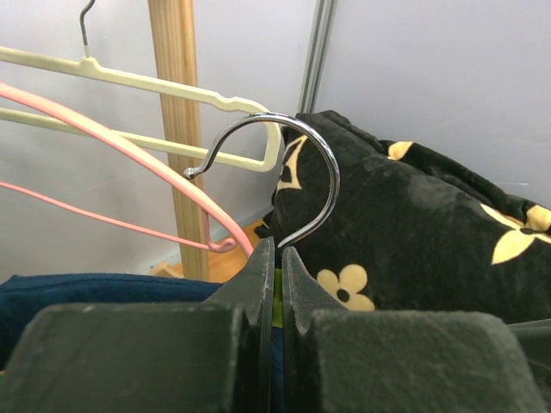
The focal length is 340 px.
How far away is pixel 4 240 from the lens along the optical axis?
1.597 ft

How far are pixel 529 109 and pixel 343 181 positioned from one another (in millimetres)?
304

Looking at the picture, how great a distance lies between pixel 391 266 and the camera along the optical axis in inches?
19.38

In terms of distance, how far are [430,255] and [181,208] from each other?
0.360m

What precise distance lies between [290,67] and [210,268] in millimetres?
465

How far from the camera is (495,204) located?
503mm

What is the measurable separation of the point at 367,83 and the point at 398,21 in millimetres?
121

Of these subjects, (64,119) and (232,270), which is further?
(232,270)

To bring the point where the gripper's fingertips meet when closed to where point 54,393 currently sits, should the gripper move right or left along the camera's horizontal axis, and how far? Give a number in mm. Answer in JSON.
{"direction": "left", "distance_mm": 19}

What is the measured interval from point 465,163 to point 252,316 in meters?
0.647

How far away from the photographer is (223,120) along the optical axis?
2.166ft

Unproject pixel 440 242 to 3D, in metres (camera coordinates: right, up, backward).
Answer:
(0.226, -0.046, -0.473)

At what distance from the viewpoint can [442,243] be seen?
47.2cm

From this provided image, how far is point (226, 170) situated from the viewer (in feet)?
2.465

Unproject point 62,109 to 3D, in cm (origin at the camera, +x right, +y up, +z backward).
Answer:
(-15.0, 6.8, -22.8)

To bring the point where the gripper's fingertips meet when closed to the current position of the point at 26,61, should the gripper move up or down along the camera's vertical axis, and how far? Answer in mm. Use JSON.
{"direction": "up", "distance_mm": 143}

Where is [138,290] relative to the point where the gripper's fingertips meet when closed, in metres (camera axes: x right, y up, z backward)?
(-0.071, -0.022, -0.020)

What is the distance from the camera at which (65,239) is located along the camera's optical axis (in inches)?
21.87

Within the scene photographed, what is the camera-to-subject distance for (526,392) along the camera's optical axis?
29 mm

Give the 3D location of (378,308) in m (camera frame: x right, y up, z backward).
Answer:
(0.149, -0.151, -0.511)

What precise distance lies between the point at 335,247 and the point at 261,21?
16.46 inches

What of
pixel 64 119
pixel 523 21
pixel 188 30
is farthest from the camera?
pixel 523 21

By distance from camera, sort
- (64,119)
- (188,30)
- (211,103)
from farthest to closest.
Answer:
(188,30) → (211,103) → (64,119)

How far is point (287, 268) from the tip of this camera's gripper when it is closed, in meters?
0.039

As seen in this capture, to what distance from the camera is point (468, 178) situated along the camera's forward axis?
52.7cm

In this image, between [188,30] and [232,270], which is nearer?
[188,30]
